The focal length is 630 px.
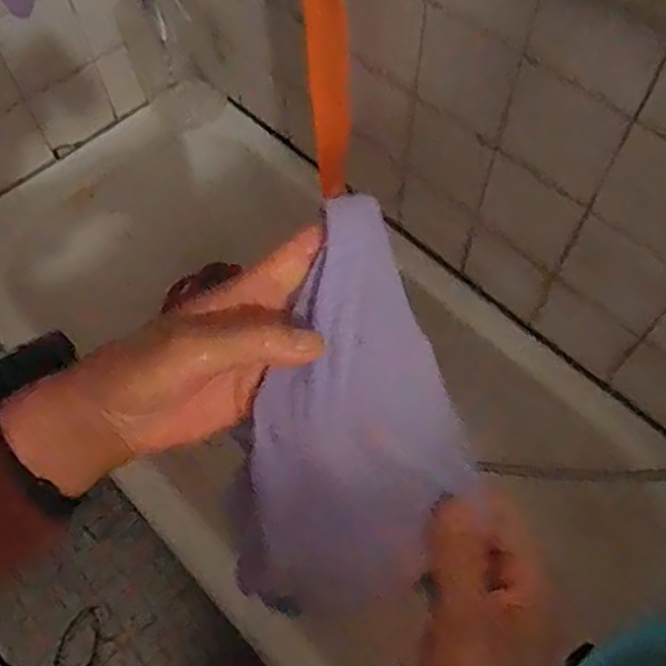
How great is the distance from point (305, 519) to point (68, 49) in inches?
40.38

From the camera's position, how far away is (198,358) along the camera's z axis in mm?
282

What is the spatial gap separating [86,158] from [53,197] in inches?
3.94

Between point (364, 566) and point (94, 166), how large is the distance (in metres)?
1.111

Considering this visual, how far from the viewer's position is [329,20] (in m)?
0.809

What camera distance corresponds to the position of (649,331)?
2.738ft

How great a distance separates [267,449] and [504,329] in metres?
0.855

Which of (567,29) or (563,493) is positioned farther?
(563,493)

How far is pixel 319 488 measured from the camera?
0.312m

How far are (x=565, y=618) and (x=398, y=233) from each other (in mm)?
676

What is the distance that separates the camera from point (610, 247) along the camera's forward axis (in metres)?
0.812

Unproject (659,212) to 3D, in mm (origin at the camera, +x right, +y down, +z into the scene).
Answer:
(378, -140, 734)

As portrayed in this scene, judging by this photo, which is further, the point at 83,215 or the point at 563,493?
the point at 83,215

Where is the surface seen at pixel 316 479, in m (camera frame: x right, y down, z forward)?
(-0.008, 0.072, 0.312)

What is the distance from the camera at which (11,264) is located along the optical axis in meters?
1.296

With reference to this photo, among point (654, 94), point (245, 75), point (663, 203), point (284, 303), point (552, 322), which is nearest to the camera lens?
point (284, 303)

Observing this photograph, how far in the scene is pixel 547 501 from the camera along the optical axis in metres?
1.055

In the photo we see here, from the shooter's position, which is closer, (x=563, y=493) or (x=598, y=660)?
(x=598, y=660)

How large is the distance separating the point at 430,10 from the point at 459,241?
14.14 inches

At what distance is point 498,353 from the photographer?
1.123m

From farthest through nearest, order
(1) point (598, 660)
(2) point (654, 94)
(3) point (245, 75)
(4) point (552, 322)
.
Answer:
(3) point (245, 75) → (4) point (552, 322) → (1) point (598, 660) → (2) point (654, 94)

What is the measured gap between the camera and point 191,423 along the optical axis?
0.327 m

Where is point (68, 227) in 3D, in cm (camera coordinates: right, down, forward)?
(-53.3, -21.3, 127.8)
